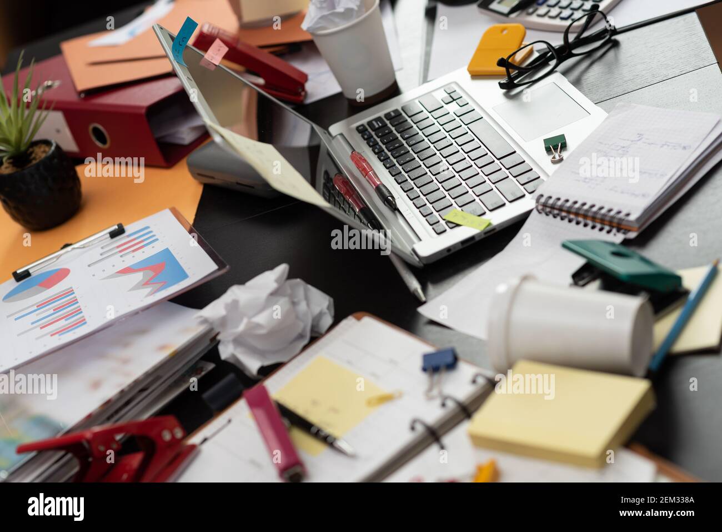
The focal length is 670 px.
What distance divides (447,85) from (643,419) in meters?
0.70

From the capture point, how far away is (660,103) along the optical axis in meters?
0.95

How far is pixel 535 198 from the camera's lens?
0.85 m

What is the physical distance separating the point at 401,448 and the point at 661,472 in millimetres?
222

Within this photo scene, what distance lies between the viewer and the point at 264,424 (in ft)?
2.20

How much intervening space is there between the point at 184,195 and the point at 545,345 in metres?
0.79

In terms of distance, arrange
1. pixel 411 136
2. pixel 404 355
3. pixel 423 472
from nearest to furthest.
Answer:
pixel 423 472 → pixel 404 355 → pixel 411 136

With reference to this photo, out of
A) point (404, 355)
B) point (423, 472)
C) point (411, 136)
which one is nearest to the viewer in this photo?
point (423, 472)

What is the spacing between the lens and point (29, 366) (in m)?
0.89

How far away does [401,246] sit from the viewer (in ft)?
2.82

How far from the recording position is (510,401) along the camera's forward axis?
0.60 m

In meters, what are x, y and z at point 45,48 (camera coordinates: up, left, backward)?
(0.61, 0.89, -1.88)

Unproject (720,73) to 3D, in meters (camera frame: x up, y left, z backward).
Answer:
(0.28, -0.52, -0.96)

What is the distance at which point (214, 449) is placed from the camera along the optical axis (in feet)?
2.27

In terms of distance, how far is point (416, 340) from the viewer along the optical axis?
2.40 ft

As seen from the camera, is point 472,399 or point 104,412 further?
point 104,412

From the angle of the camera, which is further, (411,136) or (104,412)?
(411,136)

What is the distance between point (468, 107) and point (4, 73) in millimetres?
1290

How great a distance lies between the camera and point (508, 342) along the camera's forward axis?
25.2 inches

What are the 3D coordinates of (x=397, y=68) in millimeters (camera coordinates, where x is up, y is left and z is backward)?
(378, -71, -1276)

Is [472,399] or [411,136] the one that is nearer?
[472,399]

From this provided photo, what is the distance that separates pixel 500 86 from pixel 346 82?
0.29 m
